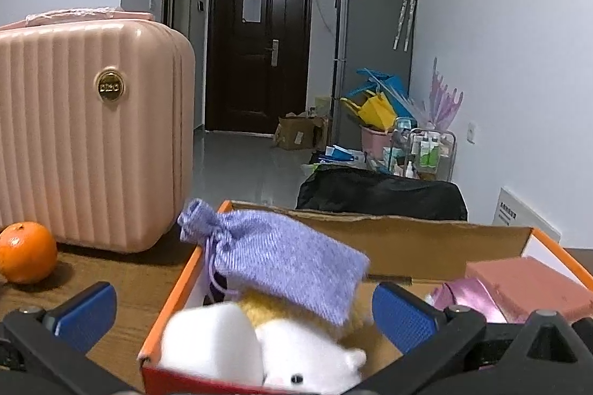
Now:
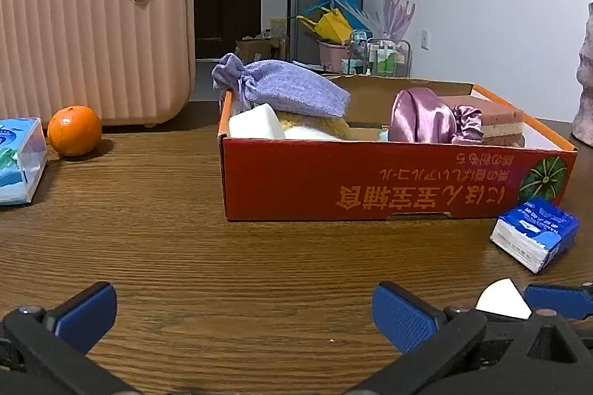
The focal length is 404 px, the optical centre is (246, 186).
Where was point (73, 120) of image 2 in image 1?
[21, 242]
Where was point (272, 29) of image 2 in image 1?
[316, 107]
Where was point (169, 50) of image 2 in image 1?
[143, 168]
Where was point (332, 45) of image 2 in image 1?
[375, 132]
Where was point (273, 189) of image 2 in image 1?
out of view
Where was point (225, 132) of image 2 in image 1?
[149, 351]
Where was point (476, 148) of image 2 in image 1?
hidden
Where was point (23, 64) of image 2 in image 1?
out of view
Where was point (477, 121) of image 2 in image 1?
hidden
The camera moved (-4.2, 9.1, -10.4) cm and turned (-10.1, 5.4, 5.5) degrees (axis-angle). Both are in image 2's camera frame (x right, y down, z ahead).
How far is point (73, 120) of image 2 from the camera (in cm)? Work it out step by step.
Same point in image 1: (21, 242)
Lens distortion: too large to triangulate
Depth ≈ 41.2 cm
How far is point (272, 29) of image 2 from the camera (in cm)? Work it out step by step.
Same point in image 1: (316, 107)
Lens distortion: too large to triangulate
Depth ≈ 445.3 cm
